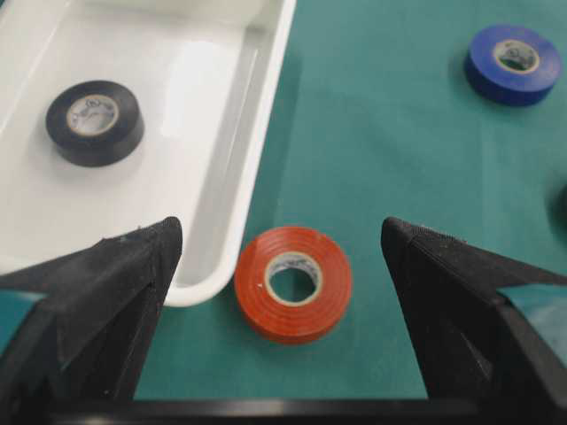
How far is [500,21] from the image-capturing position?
50.1 centimetres

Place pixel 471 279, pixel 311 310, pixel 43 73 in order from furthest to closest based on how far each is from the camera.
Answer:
pixel 43 73
pixel 311 310
pixel 471 279

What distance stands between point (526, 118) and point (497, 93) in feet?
0.100

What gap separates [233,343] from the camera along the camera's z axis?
351mm

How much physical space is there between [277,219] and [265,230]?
1.3 cm

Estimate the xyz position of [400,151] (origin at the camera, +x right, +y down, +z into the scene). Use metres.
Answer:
(0.094, -0.043, 0.427)

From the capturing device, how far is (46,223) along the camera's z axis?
1.275ft

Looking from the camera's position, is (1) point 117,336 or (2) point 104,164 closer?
(1) point 117,336

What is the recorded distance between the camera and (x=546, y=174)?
42.1 centimetres

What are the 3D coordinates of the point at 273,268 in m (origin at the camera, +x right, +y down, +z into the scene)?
(-0.001, 0.039, 0.363)

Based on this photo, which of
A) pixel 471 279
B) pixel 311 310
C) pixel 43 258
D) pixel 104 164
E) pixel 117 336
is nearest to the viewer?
pixel 471 279

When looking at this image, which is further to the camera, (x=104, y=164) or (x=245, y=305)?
(x=104, y=164)

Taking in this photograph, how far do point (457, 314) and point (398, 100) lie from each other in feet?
1.188

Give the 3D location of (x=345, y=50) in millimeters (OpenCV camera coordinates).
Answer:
(60, -134, 478)

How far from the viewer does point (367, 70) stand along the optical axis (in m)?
0.468

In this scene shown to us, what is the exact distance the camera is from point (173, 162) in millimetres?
417

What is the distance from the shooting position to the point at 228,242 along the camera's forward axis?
1.112ft

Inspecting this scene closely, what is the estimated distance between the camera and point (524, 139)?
437 mm

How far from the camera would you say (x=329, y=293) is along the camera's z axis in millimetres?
349

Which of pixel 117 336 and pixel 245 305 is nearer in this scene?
pixel 117 336

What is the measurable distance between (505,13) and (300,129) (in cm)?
23.2

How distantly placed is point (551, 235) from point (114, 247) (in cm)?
35.3

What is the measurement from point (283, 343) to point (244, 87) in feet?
0.701
